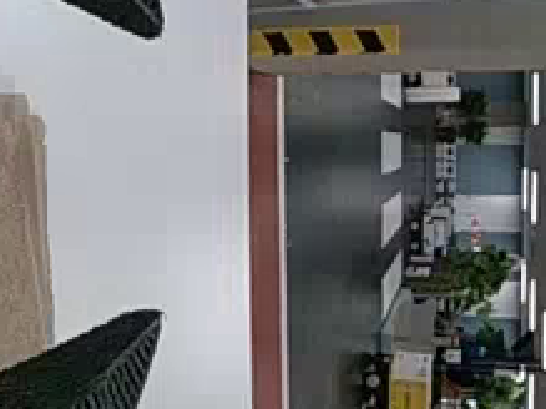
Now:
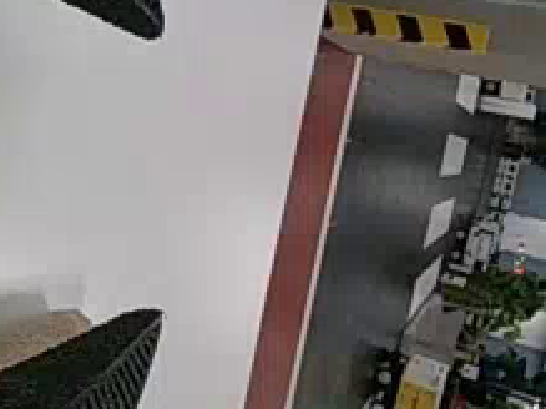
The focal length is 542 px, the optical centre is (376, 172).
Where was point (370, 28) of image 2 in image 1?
[285, 49]
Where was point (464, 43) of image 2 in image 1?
[378, 46]
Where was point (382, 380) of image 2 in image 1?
[371, 384]
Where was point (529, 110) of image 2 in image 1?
[454, 93]
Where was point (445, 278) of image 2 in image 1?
[409, 271]
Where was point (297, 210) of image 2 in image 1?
[252, 239]
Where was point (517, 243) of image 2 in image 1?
[470, 221]
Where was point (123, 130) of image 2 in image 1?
[98, 205]
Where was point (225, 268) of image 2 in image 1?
[208, 306]
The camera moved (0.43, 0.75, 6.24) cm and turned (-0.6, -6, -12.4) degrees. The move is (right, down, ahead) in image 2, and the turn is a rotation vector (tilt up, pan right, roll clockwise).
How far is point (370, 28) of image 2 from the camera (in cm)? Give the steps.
In image 1: (285, 49)
Lens distortion: small
Corrected for the turn = (285, 49) rotated by (0.6, 6, 12.4) degrees = (371, 34)
Shift in y = 34 - 28 = 6 px, too small to triangulate
Depth by eye ~ 214.4 cm
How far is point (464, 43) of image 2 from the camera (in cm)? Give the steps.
In image 1: (378, 46)
Lens distortion: small
Corrected for the turn = (378, 46) rotated by (0.6, 6, 12.4) degrees = (463, 49)
Shift in y = 49 - 43 = 6 px, too small to triangulate
Depth by eye ~ 203.3 cm
